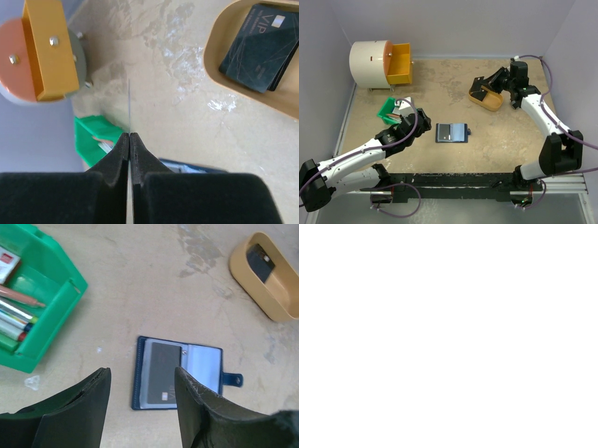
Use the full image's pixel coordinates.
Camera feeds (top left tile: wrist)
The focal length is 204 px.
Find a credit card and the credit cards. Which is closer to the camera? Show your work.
Credit card: at (128, 100), depth: about 49.5 cm
Credit cards: at (266, 46), depth: about 22.6 cm
Compare the depths: 22.6 < 49.5
Closer to the camera: credit cards
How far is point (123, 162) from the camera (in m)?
0.089
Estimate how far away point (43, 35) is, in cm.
44.3
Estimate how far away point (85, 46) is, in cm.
63.0
